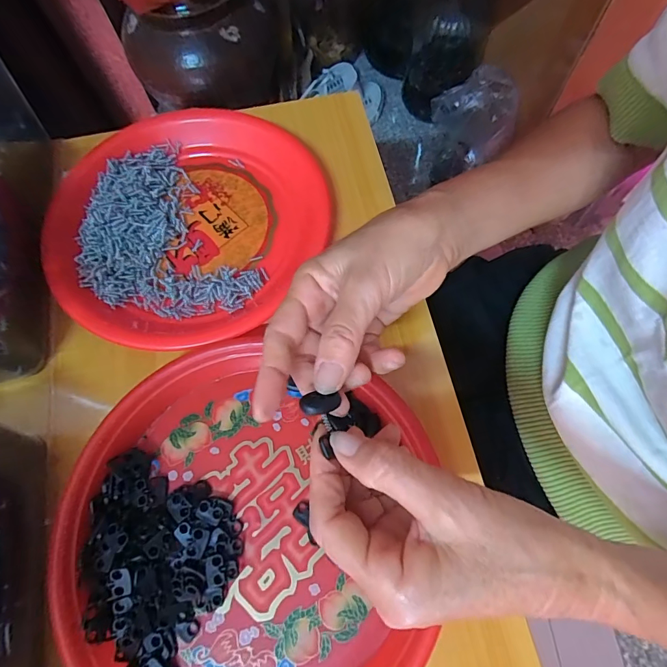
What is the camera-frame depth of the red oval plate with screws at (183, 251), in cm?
34.6
